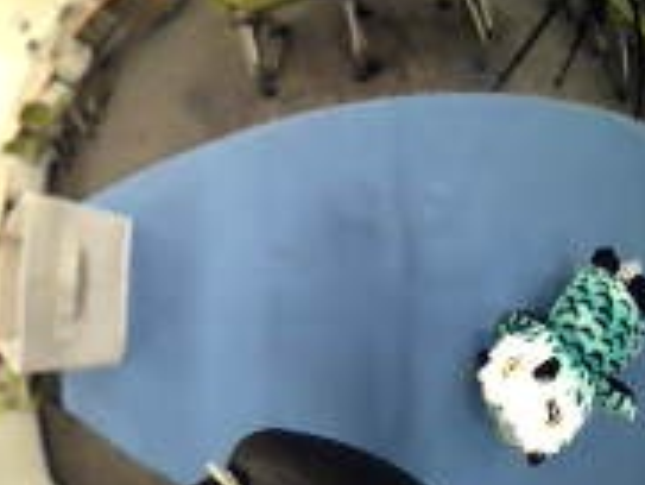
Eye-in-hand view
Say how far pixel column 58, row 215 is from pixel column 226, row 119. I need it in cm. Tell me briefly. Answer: Just about 125.4 centimeters.
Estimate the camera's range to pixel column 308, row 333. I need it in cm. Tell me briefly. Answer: Around 24.4 centimeters.
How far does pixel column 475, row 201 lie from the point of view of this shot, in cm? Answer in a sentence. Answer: The depth is 22.7 centimeters.
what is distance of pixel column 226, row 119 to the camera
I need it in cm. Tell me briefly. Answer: 132.9 centimeters from the camera.
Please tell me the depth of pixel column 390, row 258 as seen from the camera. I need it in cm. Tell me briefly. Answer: Roughly 23.8 centimeters.
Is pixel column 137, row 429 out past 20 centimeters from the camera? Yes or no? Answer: Yes.
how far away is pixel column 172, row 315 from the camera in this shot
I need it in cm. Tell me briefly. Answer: 29.6 centimeters, roughly.
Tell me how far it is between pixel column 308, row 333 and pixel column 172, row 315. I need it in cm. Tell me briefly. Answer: 17.8 centimeters
